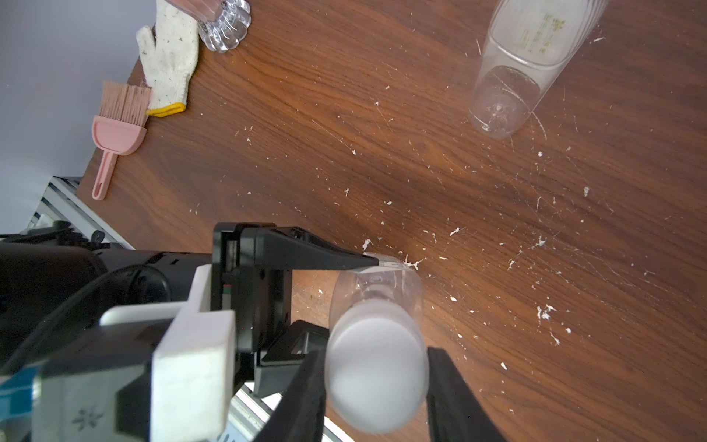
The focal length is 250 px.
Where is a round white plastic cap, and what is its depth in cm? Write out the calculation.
Location: (376, 367)
Opposite edges: (325, 366), (428, 366)
Apparent size = 428 - 325 = 103 px
Actual size ≈ 3.5 cm
Distance = focal length * actual size / apparent size = 250 * 3.5 / 103 = 8.5 cm
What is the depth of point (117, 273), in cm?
14.5
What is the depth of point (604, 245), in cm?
25.7
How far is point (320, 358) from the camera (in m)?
0.086
